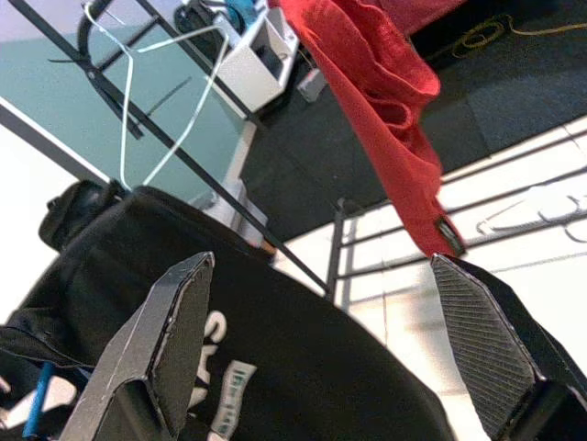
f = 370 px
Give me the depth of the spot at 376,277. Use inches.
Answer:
41 inches
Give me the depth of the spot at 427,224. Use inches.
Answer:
24 inches
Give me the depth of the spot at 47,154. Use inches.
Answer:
56 inches
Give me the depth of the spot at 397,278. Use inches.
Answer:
39 inches
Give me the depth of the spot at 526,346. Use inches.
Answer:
3 inches
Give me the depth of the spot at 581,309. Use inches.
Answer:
28 inches
